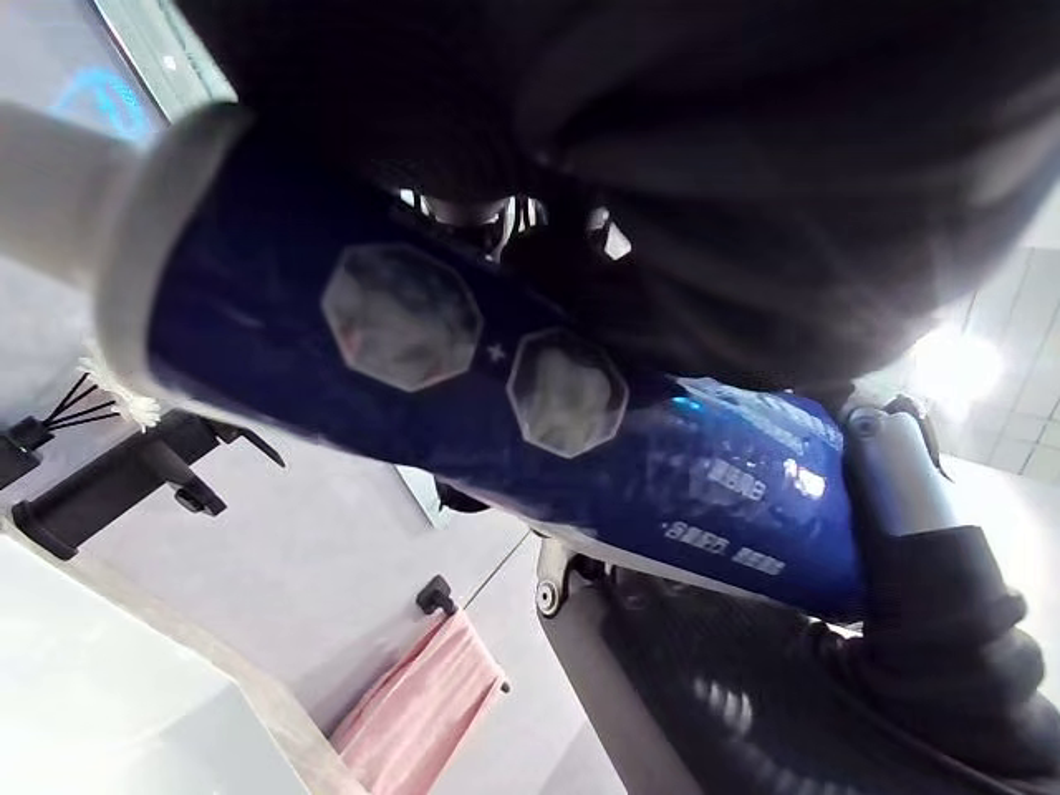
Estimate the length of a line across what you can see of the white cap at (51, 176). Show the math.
Actual size ~ 1.8 cm
Edges: (21, 260), (71, 125)
Size in pixels = sqrt((71 - 21)**2 + (260 - 125)**2) = 144 px
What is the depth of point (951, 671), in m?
0.090
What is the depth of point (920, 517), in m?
0.100
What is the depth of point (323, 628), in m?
0.682
